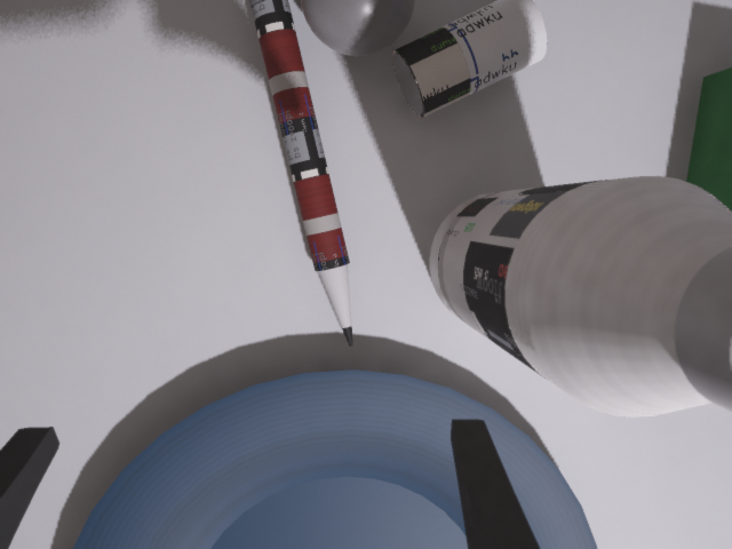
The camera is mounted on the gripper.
After going 0.2 meters forward, am I still short of the battery @ [469, 54]?
1: No
2: Yes
1
Where is the battery @ [469, 54] left-right relative to the gripper fingers, and how far?
1: left by 0.062 meters
2: right by 0.062 meters
2
In the image from the wrist camera, what shift lines the gripper up on the marker @ [304, 152]?
1: right by 0.004 meters / up by 0.028 meters
2: right by 0.004 meters / down by 0.028 meters
1
